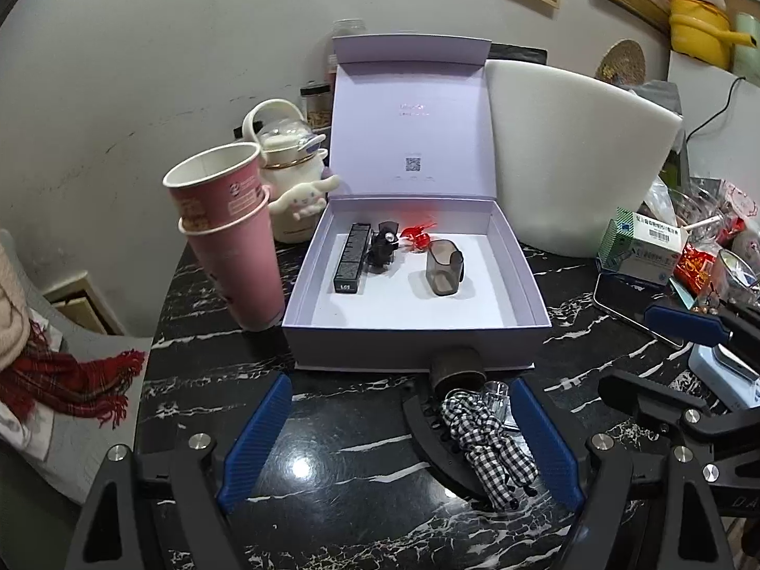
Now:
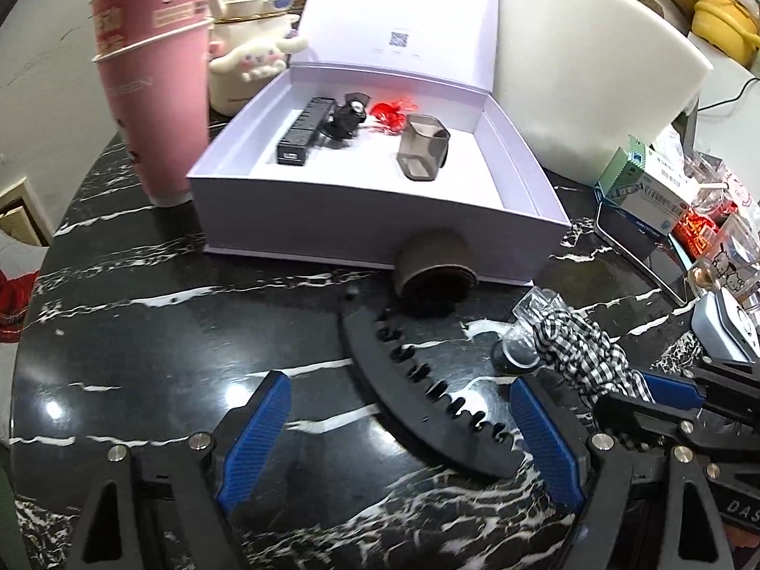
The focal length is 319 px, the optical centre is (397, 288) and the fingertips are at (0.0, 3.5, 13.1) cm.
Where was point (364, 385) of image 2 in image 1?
[419, 450]
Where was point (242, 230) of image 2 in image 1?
[323, 356]
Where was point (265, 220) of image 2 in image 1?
[339, 350]
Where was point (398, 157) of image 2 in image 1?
[427, 275]
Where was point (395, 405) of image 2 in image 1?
[437, 460]
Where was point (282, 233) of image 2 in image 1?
[352, 357]
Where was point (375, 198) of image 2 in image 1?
[412, 335]
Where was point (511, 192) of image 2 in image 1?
[516, 294]
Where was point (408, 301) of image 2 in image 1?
[440, 394]
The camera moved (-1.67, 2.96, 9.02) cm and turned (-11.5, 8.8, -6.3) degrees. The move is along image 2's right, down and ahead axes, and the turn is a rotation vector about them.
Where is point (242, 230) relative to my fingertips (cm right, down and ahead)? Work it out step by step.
In image 1: (323, 356)
Lens distortion: too large to triangulate
Depth ≈ 16.7 cm
Right of the camera ≈ -9.0 cm
Down from the camera ≈ -3.4 cm
Offset = (right, down, depth) - fingertips = (-9.0, -3.4, 16.7) - (0.0, 3.5, 13.1) = (-9.0, -6.9, 3.6) cm
Would closing now pinch that exact spot? no
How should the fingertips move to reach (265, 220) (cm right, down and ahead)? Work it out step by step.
In image 1: (339, 350)
Lens distortion: too large to triangulate
Depth ≈ 16.2 cm
Right of the camera ≈ -7.3 cm
Down from the camera ≈ -3.8 cm
Offset = (right, down, depth) - fingertips = (-7.3, -3.8, 16.2) - (0.0, 3.5, 13.1) = (-7.3, -7.3, 3.1) cm
Would closing now pinch that exact spot? no
